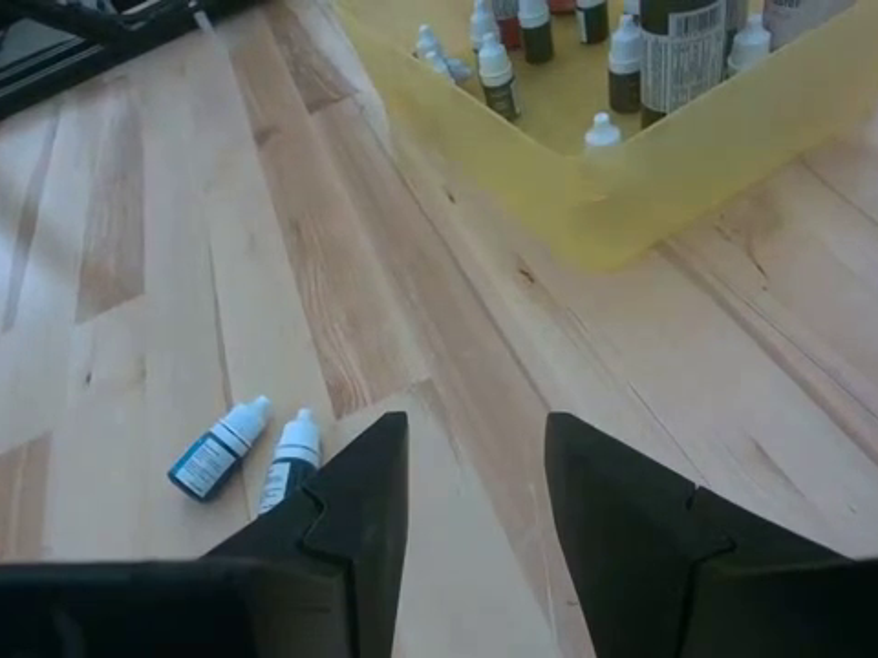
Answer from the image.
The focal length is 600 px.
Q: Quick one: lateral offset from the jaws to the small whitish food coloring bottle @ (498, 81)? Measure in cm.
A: 3.1 centimetres right
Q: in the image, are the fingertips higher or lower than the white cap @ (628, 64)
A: lower
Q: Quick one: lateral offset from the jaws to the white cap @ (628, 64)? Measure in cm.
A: 9.2 centimetres right
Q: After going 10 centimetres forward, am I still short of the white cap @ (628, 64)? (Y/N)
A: Y
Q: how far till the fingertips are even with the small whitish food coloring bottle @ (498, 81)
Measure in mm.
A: about 258 millimetres
